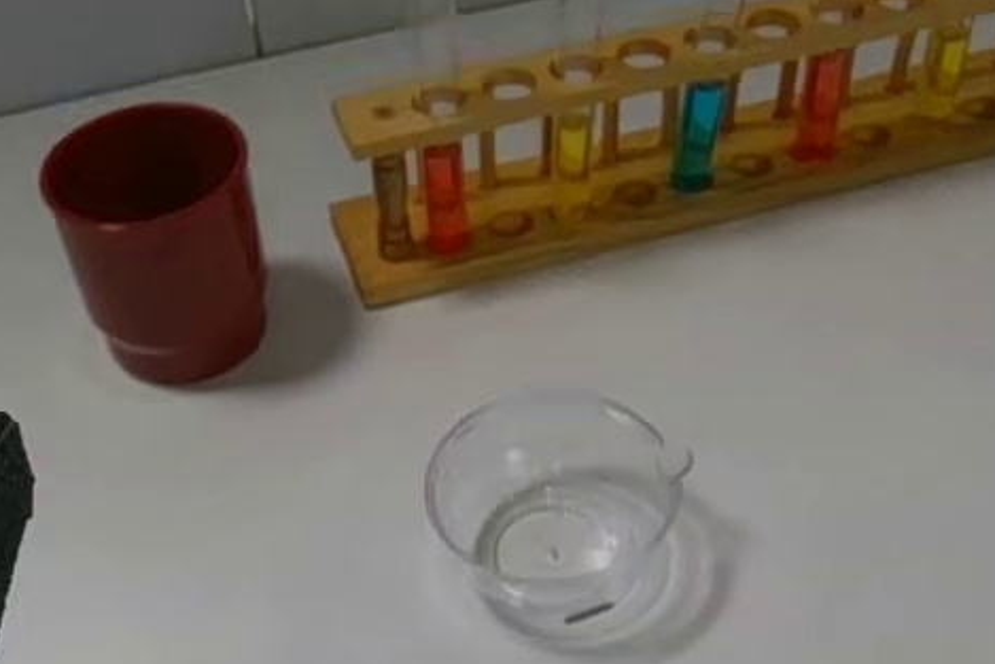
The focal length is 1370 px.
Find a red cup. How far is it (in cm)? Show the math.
Location: (194, 223)
Endpoints: (121, 110), (224, 371)
Size in pixels = sqrt((224 - 121)^2 + (371 - 110)^2) = 281 px
Real size: about 11.1 cm
Distance from the camera = focal length * real size / size in pixels = 1370 * 11.1 / 281 = 54.1 cm
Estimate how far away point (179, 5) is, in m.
0.708
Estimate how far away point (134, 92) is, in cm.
71.6
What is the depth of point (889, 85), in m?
0.636
